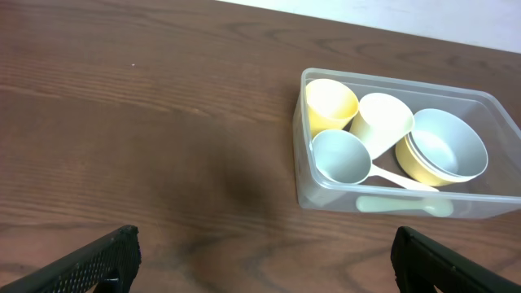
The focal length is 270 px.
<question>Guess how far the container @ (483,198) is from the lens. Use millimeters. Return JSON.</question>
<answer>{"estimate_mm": 300}</answer>
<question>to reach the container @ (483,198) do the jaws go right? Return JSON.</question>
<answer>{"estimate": true}</answer>
